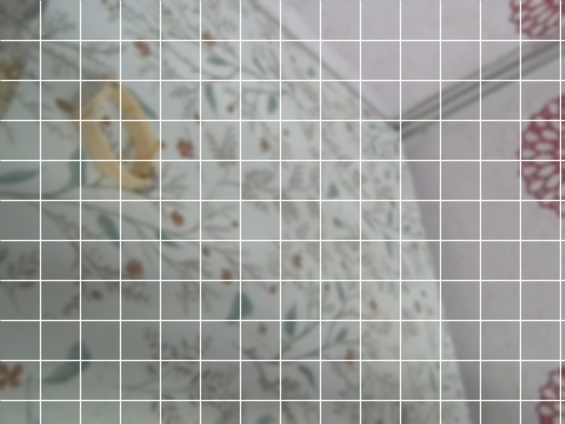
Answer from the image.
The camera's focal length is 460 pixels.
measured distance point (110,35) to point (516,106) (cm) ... 65.7
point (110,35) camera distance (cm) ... 36.5
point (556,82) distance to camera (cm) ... 71.2
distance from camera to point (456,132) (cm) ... 81.7
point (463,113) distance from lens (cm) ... 80.9
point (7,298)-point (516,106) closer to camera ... point (7,298)
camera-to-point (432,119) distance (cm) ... 83.2
